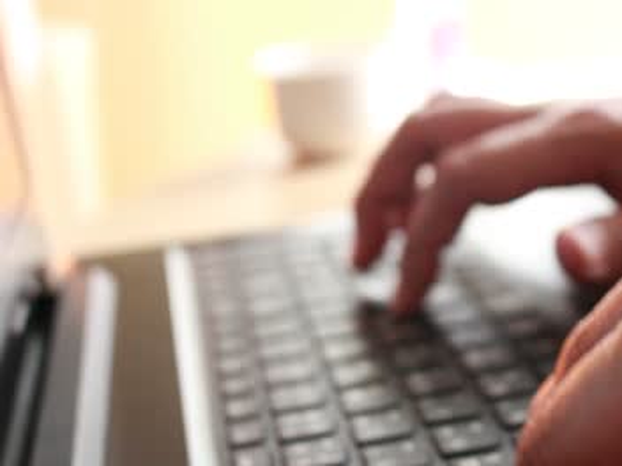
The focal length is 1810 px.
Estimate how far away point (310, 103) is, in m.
0.674
